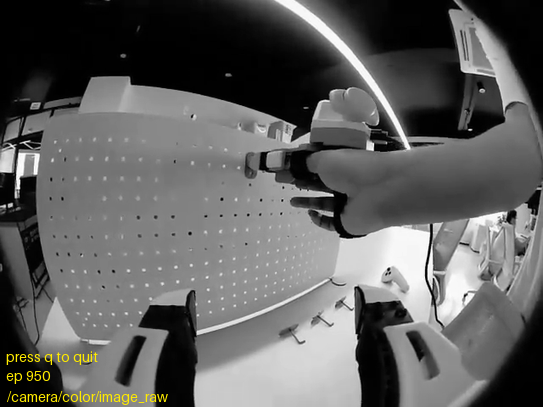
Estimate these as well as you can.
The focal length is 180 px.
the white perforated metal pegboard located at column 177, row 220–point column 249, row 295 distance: 20.9 cm
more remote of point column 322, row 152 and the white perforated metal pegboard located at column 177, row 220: the white perforated metal pegboard located at column 177, row 220
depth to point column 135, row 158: 17.8 cm
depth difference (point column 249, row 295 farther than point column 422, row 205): 24.0 cm
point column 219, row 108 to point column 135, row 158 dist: 293.9 cm
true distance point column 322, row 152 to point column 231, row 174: 16.0 cm
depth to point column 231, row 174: 27.8 cm
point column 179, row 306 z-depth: 7.8 cm
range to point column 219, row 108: 254.9 cm
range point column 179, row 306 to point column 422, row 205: 16.5 cm
